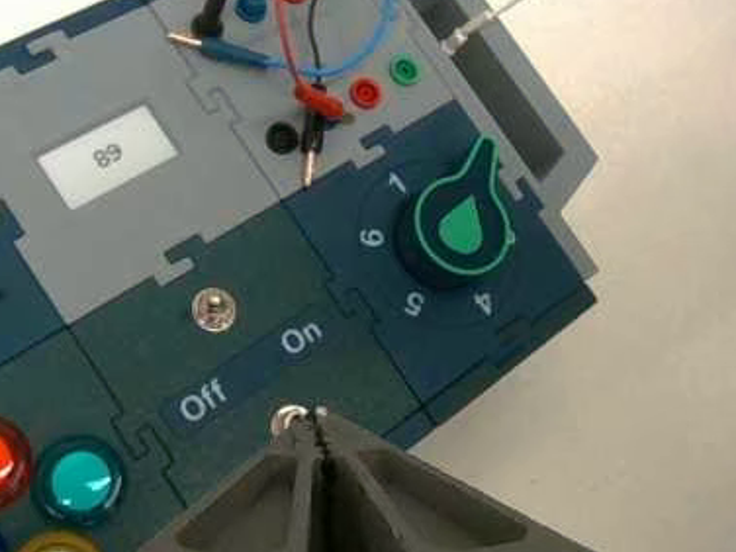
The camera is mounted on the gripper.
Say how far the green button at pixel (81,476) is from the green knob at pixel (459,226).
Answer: 17.4 centimeters
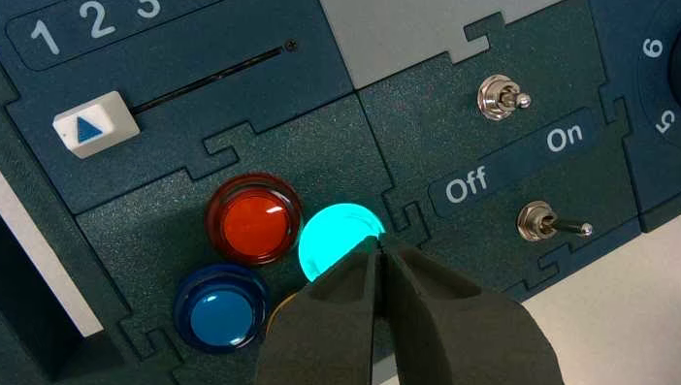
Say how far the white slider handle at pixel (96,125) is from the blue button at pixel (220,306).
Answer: 6.8 centimeters
